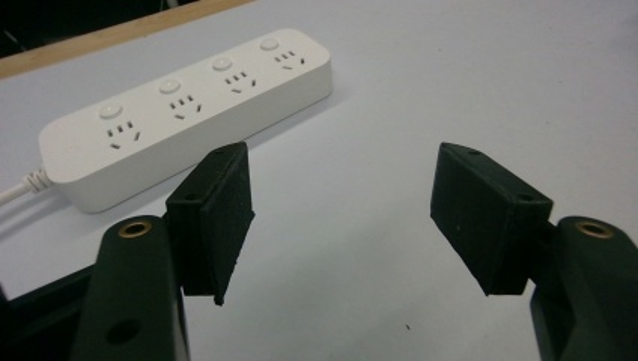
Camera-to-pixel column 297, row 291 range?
16.9 cm

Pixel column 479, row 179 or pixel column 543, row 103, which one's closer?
Pixel column 479, row 179

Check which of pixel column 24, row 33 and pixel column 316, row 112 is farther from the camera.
Pixel column 24, row 33

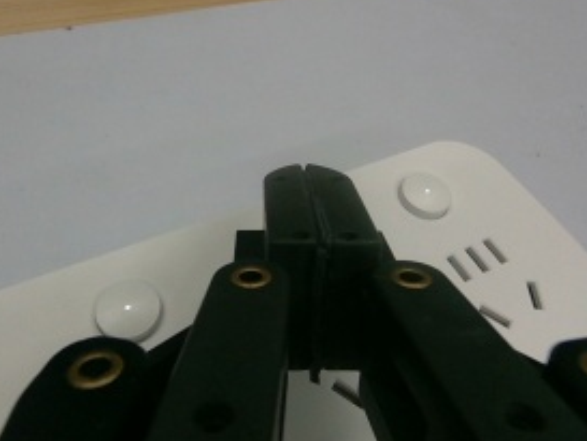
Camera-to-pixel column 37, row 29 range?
23.6 cm

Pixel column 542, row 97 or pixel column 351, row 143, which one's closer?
Pixel column 351, row 143

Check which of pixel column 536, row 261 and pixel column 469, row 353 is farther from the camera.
Pixel column 536, row 261

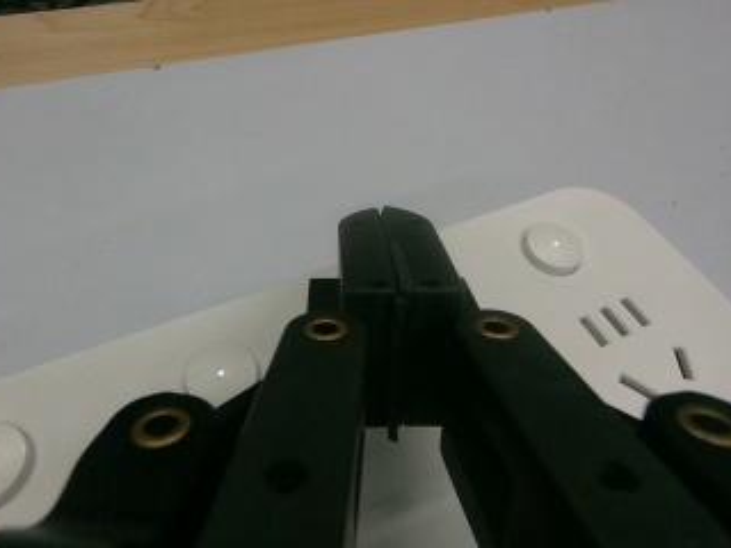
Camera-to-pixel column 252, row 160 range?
18.0 cm

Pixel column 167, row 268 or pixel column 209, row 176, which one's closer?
Pixel column 167, row 268

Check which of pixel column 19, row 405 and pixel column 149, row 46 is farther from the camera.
Pixel column 149, row 46

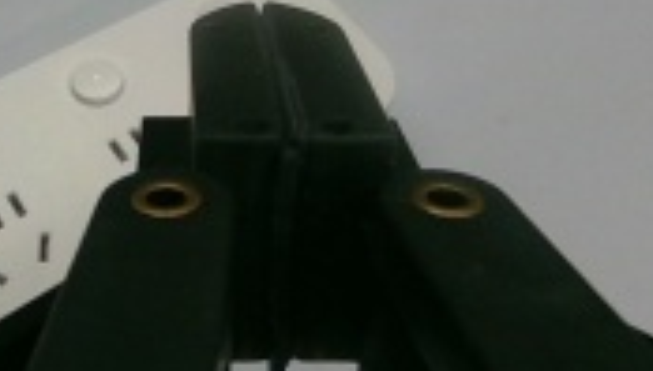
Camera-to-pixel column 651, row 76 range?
28.4 cm

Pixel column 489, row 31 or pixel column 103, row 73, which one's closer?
Pixel column 103, row 73

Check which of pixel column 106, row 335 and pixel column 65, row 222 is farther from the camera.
Pixel column 65, row 222

